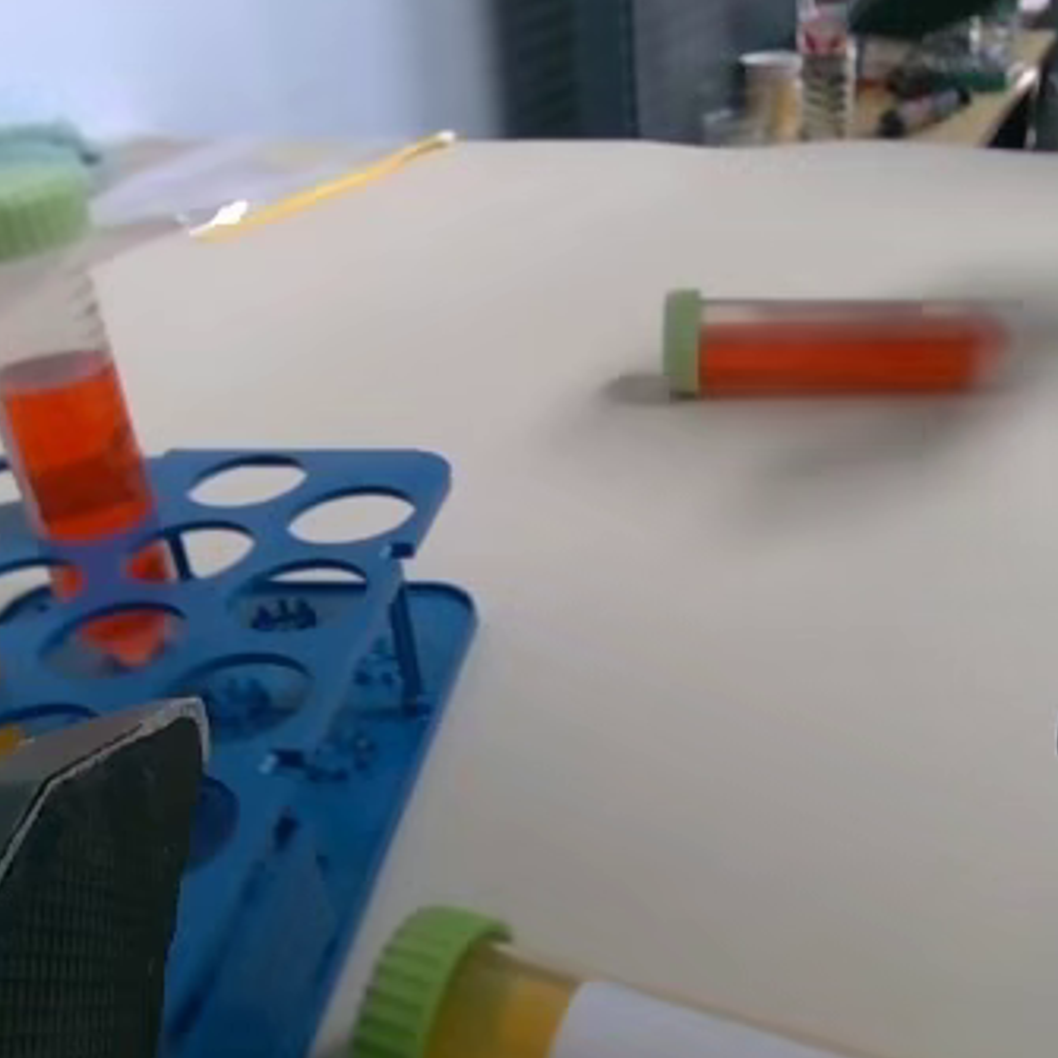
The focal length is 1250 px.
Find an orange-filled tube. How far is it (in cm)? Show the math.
Location: (731, 345)
Opposite edges: (664, 344), (1005, 344)
Size in pixels = 1005 - 664 = 341 px
Physical size ~ 10.9 cm
Distance from the camera = focal length * physical size / size in pixels = 1250 * 10.9 / 341 = 40.0 cm
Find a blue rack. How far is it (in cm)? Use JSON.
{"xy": [317, 658], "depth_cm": 22.1}
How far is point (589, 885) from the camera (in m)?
0.227
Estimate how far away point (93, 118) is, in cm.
86.6
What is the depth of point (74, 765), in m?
0.079
